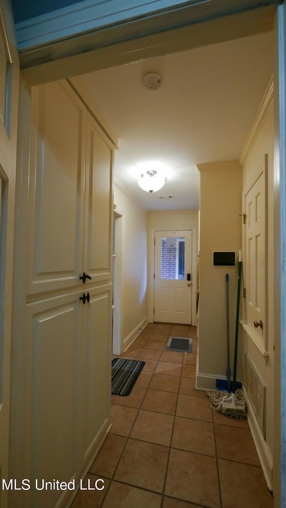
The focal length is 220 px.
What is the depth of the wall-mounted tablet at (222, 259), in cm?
231.8
